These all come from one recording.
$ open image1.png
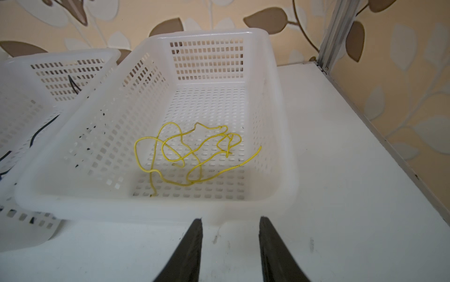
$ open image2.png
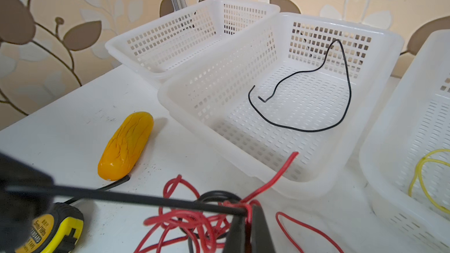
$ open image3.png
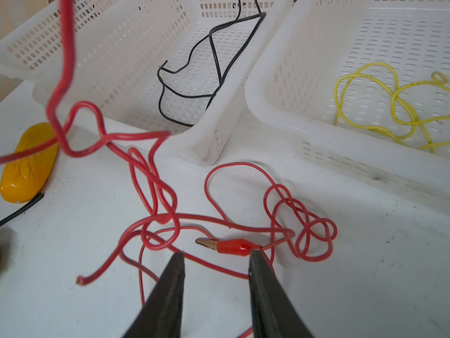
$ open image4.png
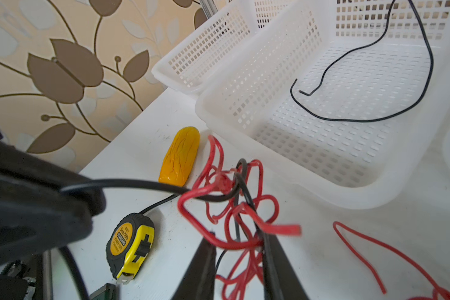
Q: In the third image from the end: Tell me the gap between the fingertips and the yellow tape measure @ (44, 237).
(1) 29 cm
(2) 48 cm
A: (1) 29 cm
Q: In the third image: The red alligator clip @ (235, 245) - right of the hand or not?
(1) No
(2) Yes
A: (2) Yes
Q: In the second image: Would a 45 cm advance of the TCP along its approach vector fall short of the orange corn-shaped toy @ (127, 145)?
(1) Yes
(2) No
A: (2) No
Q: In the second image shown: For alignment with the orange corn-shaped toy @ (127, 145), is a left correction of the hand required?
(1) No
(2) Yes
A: (2) Yes
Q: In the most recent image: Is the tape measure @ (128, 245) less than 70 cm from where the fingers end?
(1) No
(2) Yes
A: (2) Yes
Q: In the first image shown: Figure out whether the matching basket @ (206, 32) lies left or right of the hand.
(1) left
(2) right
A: (1) left
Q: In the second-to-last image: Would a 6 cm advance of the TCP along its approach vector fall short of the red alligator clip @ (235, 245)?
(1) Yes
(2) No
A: (1) Yes
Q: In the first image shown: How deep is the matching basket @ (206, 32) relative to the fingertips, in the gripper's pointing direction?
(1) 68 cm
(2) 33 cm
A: (2) 33 cm
